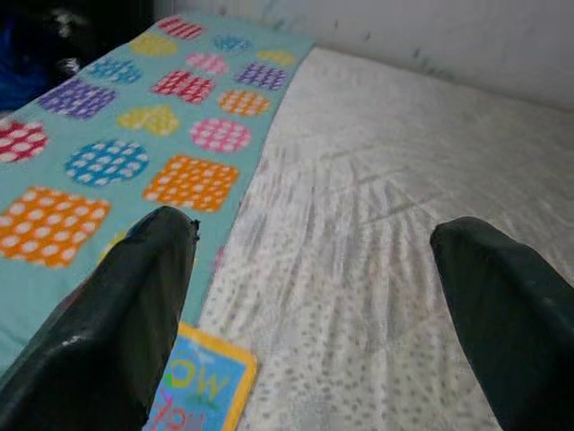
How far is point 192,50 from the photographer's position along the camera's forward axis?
104.6 cm

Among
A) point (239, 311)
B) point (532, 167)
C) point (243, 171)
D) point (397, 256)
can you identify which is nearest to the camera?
point (239, 311)

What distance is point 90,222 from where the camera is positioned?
1.790 ft

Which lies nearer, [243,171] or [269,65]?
[243,171]

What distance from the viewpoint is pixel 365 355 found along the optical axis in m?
0.47

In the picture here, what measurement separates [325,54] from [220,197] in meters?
0.85

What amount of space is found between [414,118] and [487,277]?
1.03 metres

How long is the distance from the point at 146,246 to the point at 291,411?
1.292ft

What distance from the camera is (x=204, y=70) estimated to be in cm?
97.7

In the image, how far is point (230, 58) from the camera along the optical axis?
41.73 inches

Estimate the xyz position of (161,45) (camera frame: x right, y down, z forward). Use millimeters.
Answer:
(-351, -474, 1030)

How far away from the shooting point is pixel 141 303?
2.57 inches

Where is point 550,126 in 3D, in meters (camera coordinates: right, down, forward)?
(0.838, -0.280, 1.167)

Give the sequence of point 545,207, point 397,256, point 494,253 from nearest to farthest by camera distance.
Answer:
point 494,253
point 397,256
point 545,207

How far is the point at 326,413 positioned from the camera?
40.9cm

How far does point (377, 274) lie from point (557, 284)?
52.3 cm

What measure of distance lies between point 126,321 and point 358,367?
1.465 feet

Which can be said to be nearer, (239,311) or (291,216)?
(239,311)

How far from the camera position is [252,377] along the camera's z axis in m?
0.42

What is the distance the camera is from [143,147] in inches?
27.53

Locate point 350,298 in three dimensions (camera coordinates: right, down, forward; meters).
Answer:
(0.091, 0.122, 0.530)

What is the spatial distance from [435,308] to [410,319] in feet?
0.17

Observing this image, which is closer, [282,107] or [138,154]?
[138,154]
